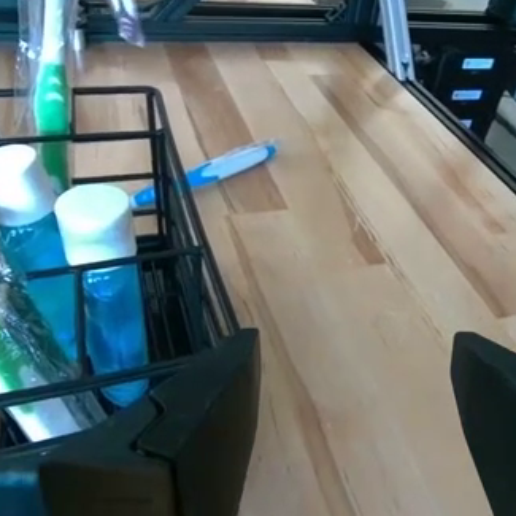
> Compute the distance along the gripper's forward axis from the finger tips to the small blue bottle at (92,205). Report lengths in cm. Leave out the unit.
6.0
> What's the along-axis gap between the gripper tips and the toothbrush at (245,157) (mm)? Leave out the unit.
281
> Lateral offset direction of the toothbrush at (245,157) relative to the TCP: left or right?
left
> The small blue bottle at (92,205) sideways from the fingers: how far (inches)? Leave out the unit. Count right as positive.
-3.1
